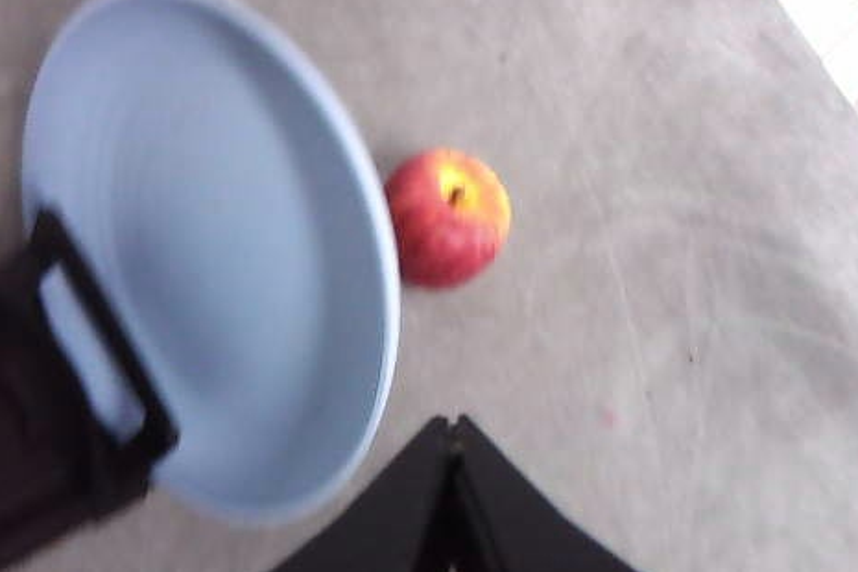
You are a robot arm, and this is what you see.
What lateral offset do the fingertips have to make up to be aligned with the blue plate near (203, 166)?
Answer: Left: 9.8 centimetres.
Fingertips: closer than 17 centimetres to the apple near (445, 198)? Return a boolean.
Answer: False
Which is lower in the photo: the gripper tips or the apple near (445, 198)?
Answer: The gripper tips.
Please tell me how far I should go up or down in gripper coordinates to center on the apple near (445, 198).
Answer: Down: 4.6 centimetres.
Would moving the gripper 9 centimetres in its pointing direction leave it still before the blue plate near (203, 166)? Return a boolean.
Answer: True
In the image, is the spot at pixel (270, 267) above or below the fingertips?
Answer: Above.
